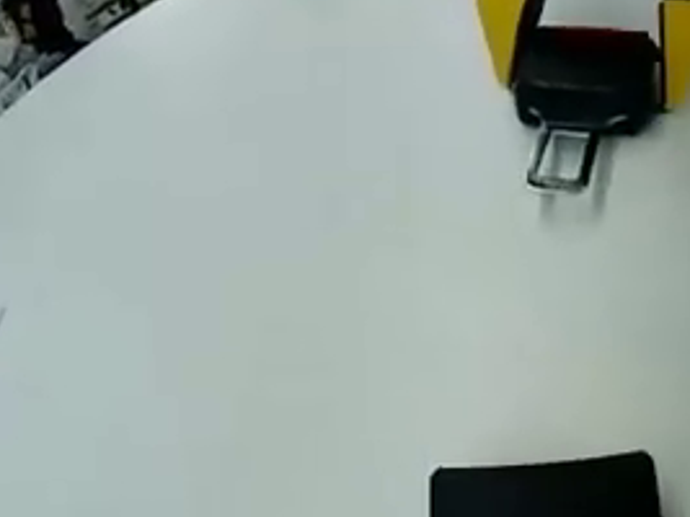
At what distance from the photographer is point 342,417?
0.156m

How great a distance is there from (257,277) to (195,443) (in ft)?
0.206

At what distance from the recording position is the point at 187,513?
6.37 inches

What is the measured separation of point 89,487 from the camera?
0.189 metres

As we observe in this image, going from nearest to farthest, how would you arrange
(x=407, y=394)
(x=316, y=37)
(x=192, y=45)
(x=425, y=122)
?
(x=407, y=394), (x=425, y=122), (x=316, y=37), (x=192, y=45)

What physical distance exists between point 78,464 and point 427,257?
0.534 feet

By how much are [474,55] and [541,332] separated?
0.148 metres

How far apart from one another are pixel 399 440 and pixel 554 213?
0.087m

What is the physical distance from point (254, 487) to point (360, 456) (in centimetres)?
3.7

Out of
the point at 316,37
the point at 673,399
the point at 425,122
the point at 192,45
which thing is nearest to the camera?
the point at 673,399

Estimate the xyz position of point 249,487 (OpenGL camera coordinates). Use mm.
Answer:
(-33, -66, -156)

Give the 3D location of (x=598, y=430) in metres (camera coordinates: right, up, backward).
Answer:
(0.063, -0.043, -0.122)

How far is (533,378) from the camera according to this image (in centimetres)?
13.8

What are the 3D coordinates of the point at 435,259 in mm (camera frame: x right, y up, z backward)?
(29, -1, -174)

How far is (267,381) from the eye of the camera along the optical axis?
0.574ft

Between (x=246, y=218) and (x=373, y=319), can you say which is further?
(x=246, y=218)

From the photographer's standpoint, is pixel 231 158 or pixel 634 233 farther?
pixel 231 158

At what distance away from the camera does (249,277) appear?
0.205 meters

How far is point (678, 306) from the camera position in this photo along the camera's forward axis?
0.132 m

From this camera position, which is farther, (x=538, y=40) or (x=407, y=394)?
(x=538, y=40)

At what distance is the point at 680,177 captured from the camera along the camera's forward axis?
0.516ft

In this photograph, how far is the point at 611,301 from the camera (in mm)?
141

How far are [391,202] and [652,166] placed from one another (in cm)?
9.2
